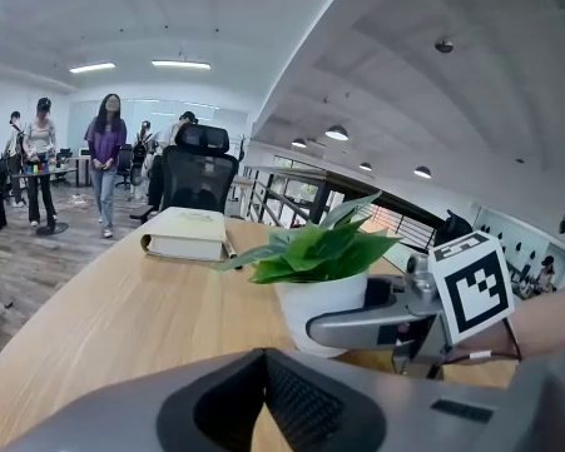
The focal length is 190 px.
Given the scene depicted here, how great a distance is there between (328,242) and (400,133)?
6283mm

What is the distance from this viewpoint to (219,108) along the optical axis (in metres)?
4.44

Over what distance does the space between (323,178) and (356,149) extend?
6841 millimetres

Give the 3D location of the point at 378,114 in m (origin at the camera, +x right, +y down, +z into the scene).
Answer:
(2.500, -2.900, 4.424)

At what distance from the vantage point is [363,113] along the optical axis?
181.11 inches

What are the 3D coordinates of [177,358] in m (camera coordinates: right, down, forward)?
(-0.106, 0.134, 0.144)

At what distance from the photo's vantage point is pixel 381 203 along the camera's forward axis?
927 millimetres

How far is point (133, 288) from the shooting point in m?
0.21

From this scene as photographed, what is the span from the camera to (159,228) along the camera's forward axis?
0.33 meters

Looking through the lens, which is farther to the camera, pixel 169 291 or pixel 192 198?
pixel 192 198

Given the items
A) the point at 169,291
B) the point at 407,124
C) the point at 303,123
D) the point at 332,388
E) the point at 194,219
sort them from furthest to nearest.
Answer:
the point at 303,123 > the point at 407,124 > the point at 194,219 > the point at 169,291 > the point at 332,388

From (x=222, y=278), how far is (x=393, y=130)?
623.2 cm

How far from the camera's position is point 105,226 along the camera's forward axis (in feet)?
5.83

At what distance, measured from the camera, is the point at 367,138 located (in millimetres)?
5719

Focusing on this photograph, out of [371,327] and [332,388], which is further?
[371,327]

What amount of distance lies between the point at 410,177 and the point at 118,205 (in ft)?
27.23

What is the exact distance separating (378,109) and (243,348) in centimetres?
565.9

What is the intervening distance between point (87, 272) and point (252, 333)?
286 mm

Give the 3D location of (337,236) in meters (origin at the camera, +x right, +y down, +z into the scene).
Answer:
(0.053, 0.009, 0.180)

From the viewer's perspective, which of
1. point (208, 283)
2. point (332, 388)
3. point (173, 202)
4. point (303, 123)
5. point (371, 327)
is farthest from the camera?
point (303, 123)

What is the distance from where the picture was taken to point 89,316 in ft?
0.46

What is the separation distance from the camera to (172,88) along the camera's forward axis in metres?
3.76

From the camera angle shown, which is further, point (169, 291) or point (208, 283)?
point (208, 283)
